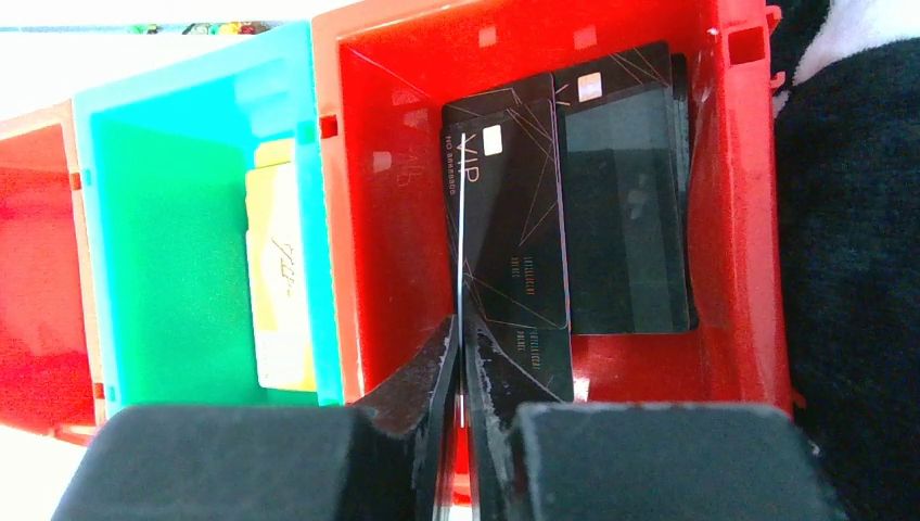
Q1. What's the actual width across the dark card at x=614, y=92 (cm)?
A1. ~3.9 centimeters

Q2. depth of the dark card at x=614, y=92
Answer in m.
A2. ~0.166 meters

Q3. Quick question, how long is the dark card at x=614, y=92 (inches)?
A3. ~3.9 inches

